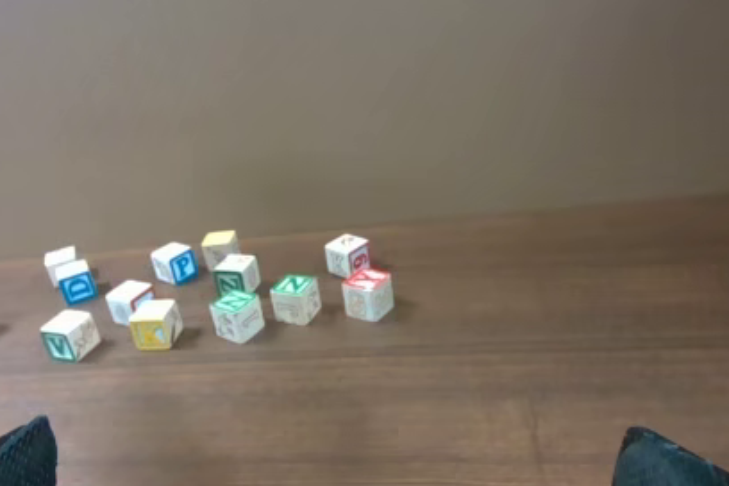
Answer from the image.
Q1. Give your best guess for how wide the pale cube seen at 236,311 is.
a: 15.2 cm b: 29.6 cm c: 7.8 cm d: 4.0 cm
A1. d

